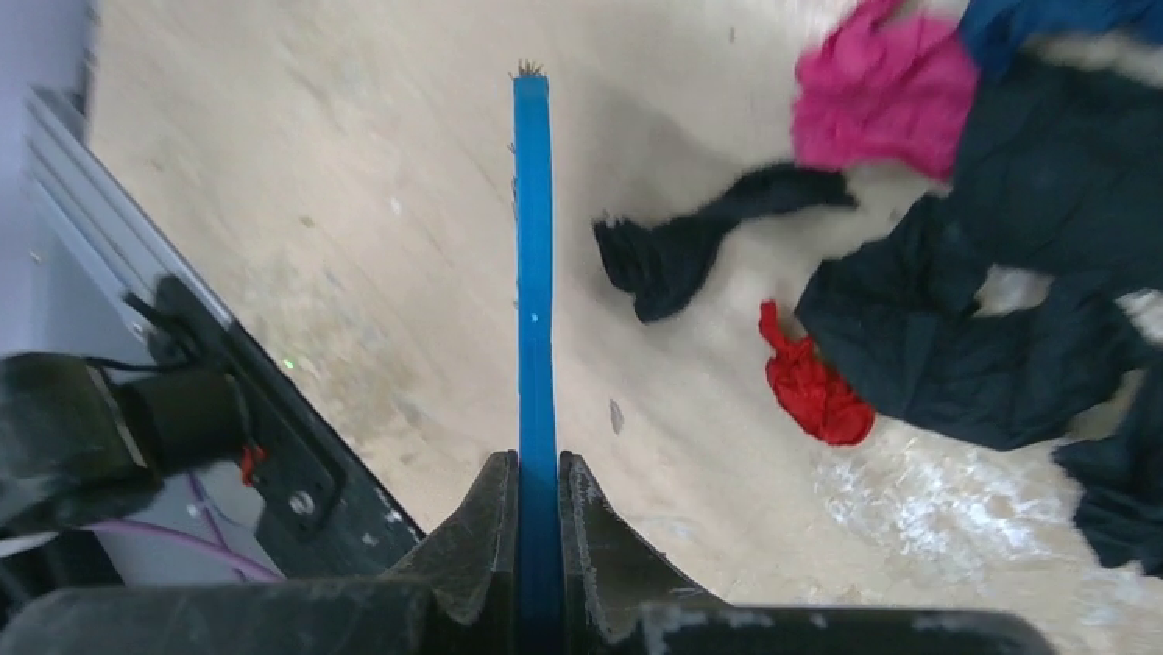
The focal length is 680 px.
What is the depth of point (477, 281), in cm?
30.7
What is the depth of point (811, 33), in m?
0.21
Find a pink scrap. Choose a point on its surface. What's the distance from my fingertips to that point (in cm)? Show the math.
Where the fingertips would meet: pixel (538, 504), depth ≈ 14.8 cm
Pink scrap: pixel (890, 77), depth ≈ 18.7 cm
Forward = object depth - fingertip depth = 18.7 - 14.8 = 3.9 cm
Right of the fingertips ≈ 9.8 cm
Down from the fingertips ≈ -11.1 cm
Total distance = sqrt(forward^2 + right^2 + down^2) = sqrt(3.9^2 + 9.8^2 + (-11.1)^2) = 15.3 cm
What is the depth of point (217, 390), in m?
0.41
